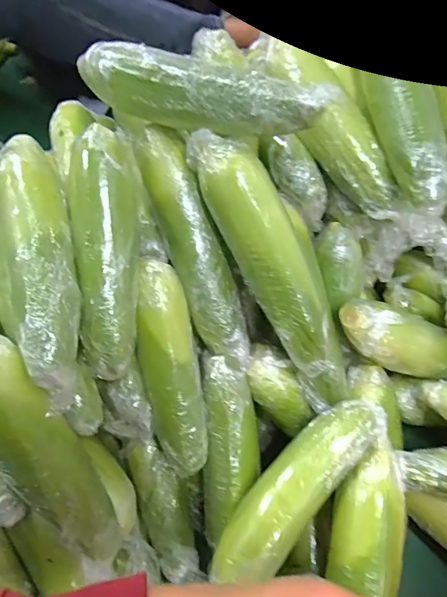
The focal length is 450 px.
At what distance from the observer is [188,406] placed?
15.69 inches

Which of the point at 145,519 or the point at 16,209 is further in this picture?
the point at 145,519

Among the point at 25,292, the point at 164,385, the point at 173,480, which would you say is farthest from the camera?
the point at 173,480

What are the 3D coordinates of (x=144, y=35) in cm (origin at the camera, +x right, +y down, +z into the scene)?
(-13.7, -45.8, 77.8)

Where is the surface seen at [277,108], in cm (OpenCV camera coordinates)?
(4.0, -14.2, 33.4)

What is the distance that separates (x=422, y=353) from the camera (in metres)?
0.446

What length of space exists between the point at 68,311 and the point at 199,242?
12.7cm

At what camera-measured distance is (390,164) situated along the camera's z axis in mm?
401

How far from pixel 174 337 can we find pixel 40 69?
80.6cm

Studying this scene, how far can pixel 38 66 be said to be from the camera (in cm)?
91.6

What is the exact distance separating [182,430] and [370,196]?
0.899 feet

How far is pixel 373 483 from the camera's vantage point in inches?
14.59

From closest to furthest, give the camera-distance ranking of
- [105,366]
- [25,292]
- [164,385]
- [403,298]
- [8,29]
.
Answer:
[25,292]
[105,366]
[164,385]
[403,298]
[8,29]

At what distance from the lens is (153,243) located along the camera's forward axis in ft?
1.365

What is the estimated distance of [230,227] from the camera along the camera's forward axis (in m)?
0.373

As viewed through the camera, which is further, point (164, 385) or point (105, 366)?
point (164, 385)

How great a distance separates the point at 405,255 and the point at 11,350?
1.496 feet

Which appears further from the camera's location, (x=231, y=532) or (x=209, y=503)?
(x=209, y=503)

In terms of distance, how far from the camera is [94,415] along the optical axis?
1.189 ft

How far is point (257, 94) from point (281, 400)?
27.0cm

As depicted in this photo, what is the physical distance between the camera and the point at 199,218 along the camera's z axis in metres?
0.392

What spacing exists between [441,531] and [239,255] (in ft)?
1.091

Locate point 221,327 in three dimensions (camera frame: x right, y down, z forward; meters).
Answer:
(-0.001, 0.026, 0.402)
